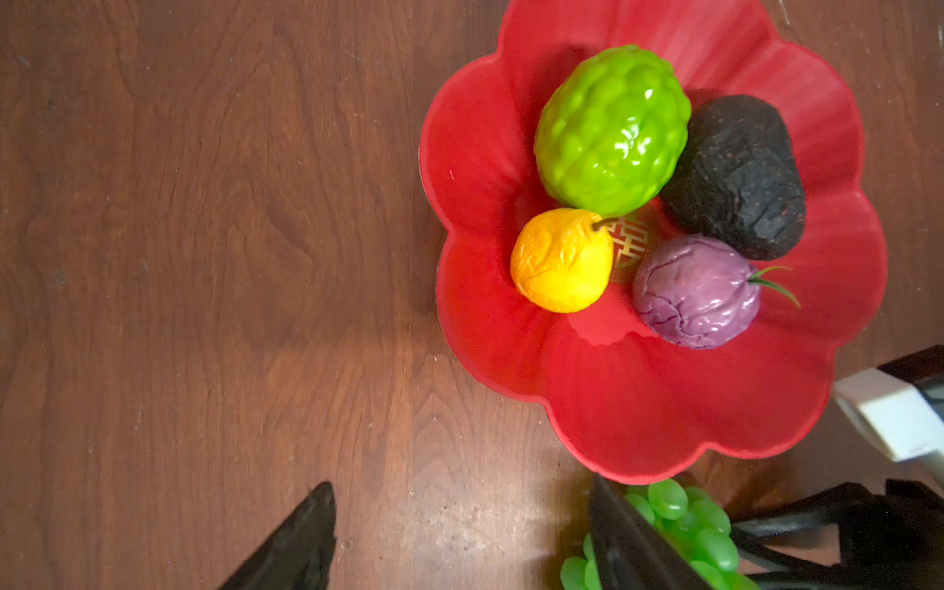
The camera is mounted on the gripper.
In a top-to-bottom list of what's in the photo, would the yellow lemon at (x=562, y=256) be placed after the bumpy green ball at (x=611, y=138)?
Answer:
yes
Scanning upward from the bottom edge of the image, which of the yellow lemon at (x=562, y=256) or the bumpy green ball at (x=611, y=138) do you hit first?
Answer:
the yellow lemon
